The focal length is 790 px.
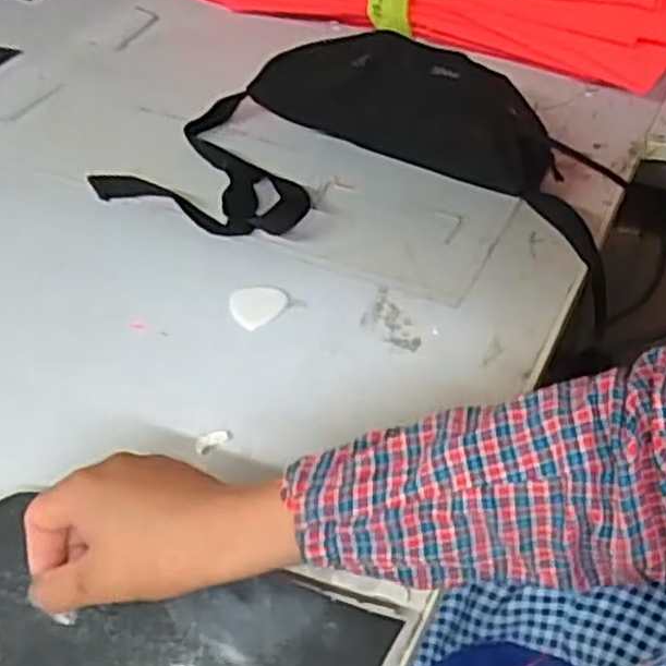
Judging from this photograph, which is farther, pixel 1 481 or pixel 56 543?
pixel 1 481

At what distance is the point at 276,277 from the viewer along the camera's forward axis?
0.62 m

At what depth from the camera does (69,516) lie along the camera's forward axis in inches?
16.45

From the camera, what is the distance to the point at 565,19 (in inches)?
29.11

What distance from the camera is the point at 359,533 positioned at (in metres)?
0.37

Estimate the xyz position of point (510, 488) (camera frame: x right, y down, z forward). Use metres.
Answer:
(0.084, 0.072, 0.356)

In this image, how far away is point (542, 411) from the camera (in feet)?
1.18

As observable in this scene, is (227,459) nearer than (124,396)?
Yes

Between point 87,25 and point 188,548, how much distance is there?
2.362 feet

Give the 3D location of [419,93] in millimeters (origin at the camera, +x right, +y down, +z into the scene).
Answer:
(71, -186, 618)

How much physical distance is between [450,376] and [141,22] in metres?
0.63

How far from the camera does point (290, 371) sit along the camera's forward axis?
1.848 ft

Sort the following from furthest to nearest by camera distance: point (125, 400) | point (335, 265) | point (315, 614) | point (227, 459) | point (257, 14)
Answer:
point (257, 14) → point (335, 265) → point (125, 400) → point (227, 459) → point (315, 614)

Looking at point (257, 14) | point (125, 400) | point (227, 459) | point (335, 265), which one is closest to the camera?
point (227, 459)

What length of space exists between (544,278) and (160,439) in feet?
0.97

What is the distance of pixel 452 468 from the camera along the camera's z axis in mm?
365

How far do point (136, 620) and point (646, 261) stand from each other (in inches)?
48.31

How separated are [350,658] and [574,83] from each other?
22.91 inches

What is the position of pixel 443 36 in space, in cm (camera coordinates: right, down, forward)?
(12.0, -30.8, 82.1)

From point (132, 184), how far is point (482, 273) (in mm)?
301

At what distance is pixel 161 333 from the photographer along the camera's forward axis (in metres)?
0.61

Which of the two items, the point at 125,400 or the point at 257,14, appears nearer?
the point at 125,400

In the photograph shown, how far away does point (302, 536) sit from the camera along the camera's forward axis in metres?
0.38
